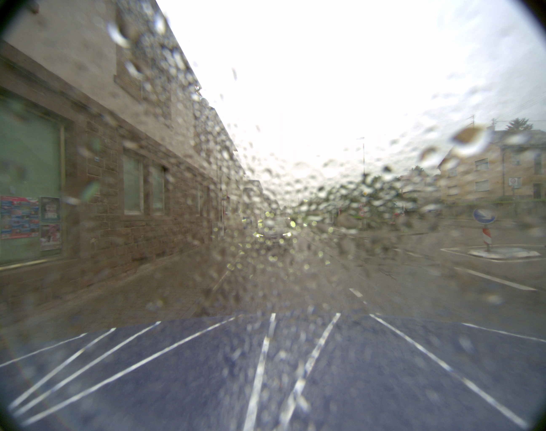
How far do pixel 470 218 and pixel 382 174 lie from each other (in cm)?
1421

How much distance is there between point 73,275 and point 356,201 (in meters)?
24.0

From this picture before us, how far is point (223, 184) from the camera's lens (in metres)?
13.5

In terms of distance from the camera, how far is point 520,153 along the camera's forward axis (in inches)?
876

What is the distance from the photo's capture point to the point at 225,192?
45.8 feet

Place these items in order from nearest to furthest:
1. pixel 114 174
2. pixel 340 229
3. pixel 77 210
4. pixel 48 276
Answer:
pixel 48 276 < pixel 77 210 < pixel 114 174 < pixel 340 229

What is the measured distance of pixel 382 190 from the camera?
678 inches

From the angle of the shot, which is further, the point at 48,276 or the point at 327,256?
the point at 327,256

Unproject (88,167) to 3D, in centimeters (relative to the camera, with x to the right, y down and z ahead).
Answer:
(-356, -96, 367)

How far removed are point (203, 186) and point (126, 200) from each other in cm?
492

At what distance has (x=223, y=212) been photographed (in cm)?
1198

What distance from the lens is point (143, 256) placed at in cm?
511

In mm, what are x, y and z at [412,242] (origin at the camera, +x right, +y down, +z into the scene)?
(7108, 1299, 9874)

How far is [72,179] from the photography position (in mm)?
3388

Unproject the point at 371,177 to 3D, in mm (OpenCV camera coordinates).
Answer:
(9818, -3975, 19234)

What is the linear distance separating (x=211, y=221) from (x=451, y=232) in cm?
1477

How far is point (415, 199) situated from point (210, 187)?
37.8 metres

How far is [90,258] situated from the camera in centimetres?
364

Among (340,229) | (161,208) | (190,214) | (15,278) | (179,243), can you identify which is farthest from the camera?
(340,229)

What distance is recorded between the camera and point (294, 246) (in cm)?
1019

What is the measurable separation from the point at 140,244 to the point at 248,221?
2201 centimetres

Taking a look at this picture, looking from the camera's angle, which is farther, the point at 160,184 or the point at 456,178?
the point at 456,178

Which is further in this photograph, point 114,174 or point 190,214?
point 190,214
